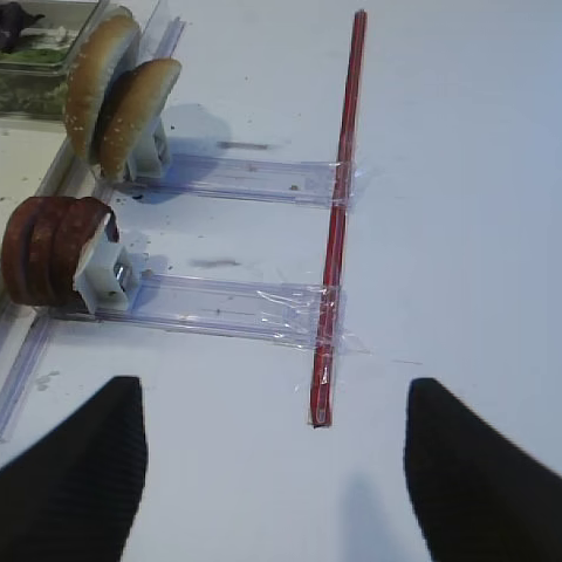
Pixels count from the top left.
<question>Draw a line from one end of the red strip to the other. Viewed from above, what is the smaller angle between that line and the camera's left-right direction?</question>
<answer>82 degrees.</answer>
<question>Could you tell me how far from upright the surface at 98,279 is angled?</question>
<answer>1 degree.</answer>
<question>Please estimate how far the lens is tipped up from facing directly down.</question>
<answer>35 degrees.</answer>
